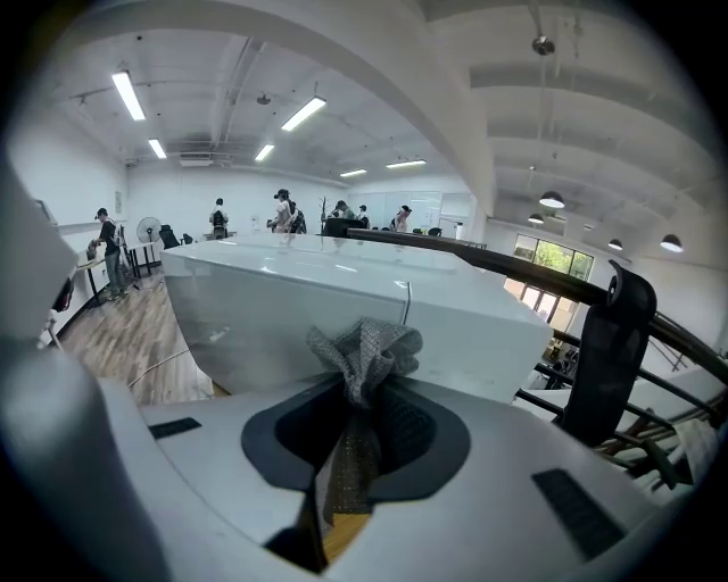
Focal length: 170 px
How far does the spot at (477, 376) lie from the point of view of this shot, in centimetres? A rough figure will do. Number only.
10
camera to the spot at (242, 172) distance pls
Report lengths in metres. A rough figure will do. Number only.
3.87
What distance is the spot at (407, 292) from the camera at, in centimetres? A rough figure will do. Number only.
11
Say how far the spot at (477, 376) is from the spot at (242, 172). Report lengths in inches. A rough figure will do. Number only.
247
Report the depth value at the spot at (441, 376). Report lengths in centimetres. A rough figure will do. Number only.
11
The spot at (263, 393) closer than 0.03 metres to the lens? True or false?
False.
